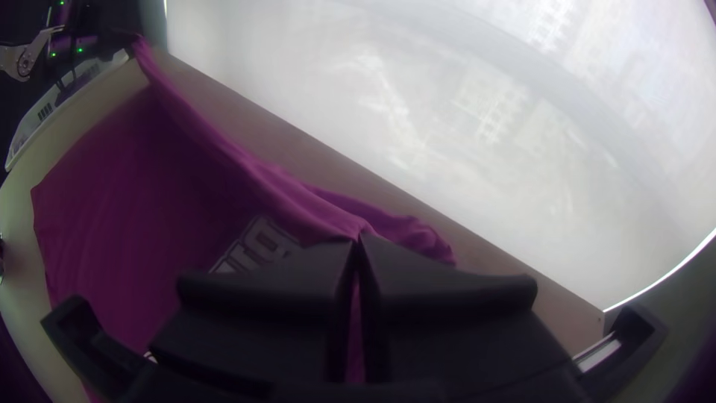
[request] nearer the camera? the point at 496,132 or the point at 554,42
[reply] point at 554,42
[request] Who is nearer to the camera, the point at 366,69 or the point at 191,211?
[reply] point at 191,211
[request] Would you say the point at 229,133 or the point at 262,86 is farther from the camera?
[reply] point at 262,86
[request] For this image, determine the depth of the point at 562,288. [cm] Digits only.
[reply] 25.9
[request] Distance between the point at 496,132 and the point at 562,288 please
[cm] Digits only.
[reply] 29.2
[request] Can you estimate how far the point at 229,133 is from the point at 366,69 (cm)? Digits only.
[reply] 28.8
